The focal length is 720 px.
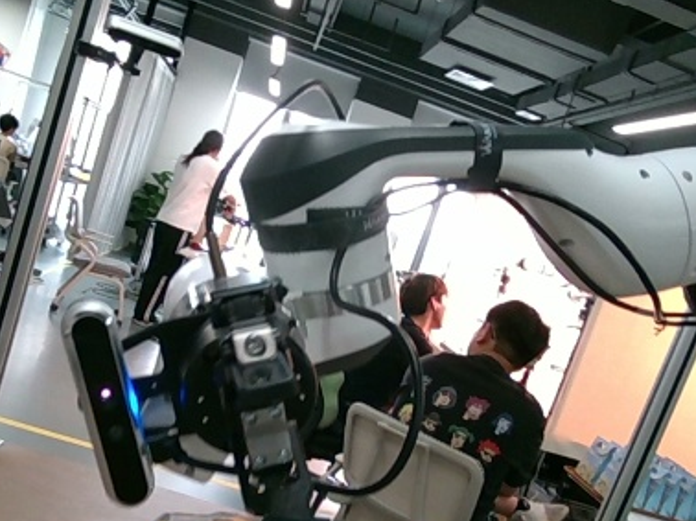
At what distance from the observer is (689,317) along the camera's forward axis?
640mm

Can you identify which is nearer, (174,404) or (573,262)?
(174,404)

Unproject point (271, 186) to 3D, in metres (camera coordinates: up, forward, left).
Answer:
(0.049, 0.497, 0.053)

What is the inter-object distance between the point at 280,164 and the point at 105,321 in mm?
190

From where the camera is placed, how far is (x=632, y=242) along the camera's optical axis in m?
0.524

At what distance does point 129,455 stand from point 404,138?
27.9 centimetres

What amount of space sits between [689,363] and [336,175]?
41.92 inches

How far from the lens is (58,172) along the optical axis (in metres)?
1.162

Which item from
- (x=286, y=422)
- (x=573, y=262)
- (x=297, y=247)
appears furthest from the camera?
(x=573, y=262)

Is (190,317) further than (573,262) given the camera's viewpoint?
No

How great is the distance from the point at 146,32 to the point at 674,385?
1102 mm

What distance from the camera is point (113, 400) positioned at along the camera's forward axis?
0.352 meters

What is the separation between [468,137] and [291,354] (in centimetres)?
21.2

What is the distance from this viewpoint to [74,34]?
112.6 centimetres

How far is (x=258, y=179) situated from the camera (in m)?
0.501

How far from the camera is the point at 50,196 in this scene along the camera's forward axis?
115.5 cm

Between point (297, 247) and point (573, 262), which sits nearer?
point (297, 247)

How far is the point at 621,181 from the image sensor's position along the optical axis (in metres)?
0.527

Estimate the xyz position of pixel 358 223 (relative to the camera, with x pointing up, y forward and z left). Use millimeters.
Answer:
(24, 503, -7)

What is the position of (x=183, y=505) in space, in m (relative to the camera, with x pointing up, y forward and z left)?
(-0.442, 1.242, 0.298)

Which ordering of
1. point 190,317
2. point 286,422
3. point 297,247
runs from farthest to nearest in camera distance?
point 297,247 > point 190,317 > point 286,422

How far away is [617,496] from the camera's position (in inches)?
52.68

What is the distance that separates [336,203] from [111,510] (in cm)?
85.3
